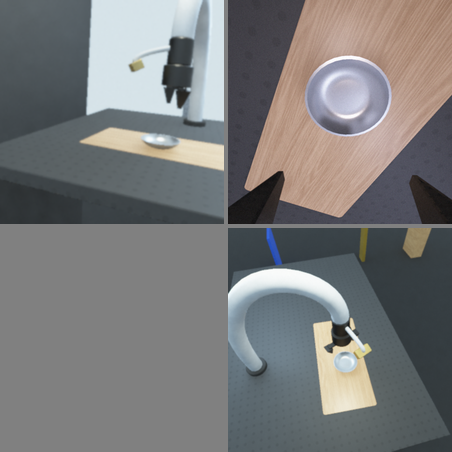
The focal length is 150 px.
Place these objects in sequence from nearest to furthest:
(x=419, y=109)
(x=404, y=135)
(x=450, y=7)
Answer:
1. (x=450, y=7)
2. (x=419, y=109)
3. (x=404, y=135)

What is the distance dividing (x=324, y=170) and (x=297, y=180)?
2.33 inches

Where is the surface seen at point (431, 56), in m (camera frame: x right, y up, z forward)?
(0.112, 0.069, 0.191)

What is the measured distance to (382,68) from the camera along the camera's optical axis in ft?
0.649

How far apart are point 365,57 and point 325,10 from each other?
6.8cm

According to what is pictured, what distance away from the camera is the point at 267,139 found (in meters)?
0.251

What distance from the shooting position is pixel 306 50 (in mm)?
188

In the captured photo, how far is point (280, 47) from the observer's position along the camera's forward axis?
0.188 meters

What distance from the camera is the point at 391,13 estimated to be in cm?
17.1

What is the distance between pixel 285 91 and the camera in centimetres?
21.3

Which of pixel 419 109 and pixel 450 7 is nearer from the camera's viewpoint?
pixel 450 7

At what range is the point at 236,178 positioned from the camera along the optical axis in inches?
11.62

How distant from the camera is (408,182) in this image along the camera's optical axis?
0.297 m

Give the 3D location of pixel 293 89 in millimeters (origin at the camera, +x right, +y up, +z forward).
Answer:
(-64, 31, 211)

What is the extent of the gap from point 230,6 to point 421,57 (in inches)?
8.90

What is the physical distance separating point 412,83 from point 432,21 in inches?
2.80

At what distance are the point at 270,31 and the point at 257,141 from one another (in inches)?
6.73

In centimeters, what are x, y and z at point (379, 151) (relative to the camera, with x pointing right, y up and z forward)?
(6.7, -6.7, 26.1)

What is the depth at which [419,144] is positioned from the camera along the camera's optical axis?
0.255 meters

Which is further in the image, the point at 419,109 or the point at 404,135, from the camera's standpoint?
the point at 404,135

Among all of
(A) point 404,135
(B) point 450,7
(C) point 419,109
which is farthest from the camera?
(A) point 404,135

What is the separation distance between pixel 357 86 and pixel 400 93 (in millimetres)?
61
